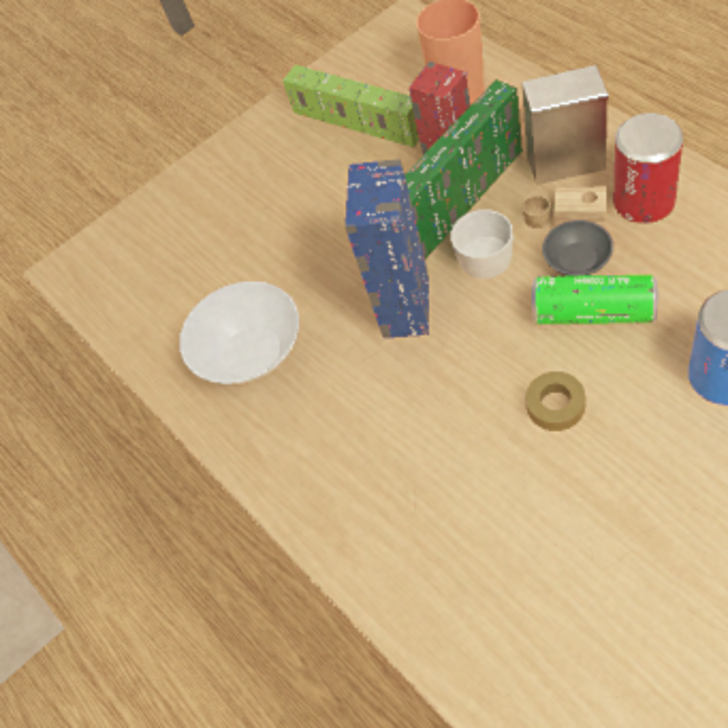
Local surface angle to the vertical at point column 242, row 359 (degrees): 90
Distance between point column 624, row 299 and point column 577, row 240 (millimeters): 133
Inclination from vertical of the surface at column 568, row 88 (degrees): 90
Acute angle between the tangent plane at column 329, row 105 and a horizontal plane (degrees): 89
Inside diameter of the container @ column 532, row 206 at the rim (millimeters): 30
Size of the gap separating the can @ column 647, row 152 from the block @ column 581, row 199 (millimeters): 8
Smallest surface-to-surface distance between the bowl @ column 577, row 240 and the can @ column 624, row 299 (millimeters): 9
